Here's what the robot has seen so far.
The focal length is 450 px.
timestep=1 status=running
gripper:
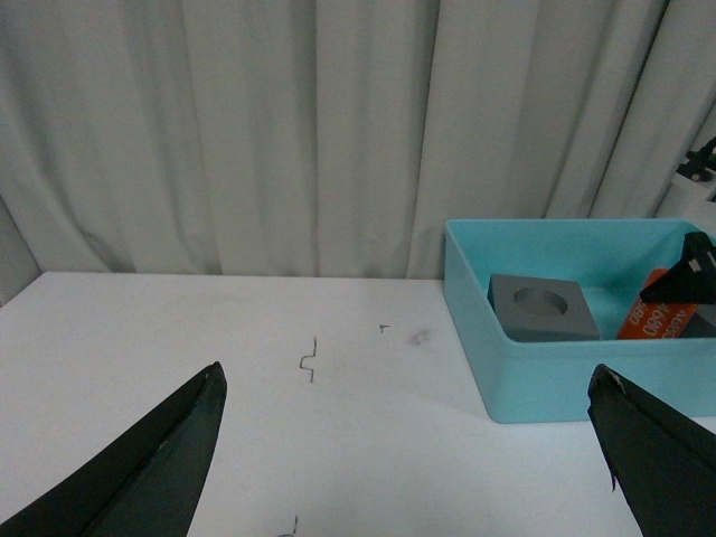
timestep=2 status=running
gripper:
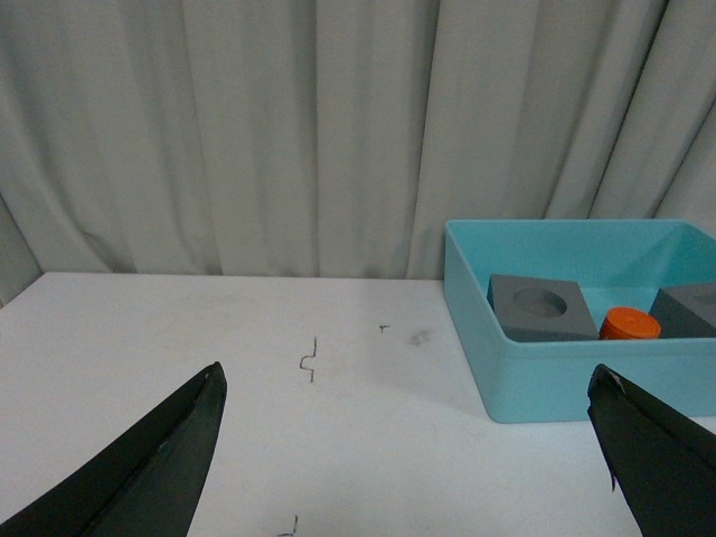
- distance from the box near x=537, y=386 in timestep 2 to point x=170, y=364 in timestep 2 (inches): 14
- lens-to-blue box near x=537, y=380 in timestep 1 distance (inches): 15
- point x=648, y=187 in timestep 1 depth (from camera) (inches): 21
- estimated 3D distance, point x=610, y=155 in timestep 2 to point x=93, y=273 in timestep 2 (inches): 28
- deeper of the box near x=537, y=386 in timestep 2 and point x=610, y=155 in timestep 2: point x=610, y=155 in timestep 2
